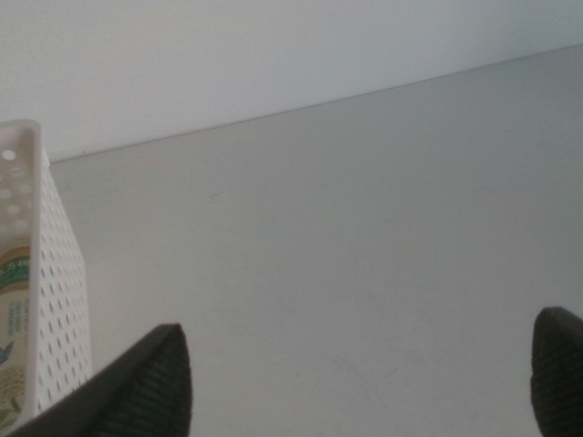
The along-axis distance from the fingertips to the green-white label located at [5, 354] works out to 210 millimeters.
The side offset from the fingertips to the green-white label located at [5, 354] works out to 226 millimeters left.
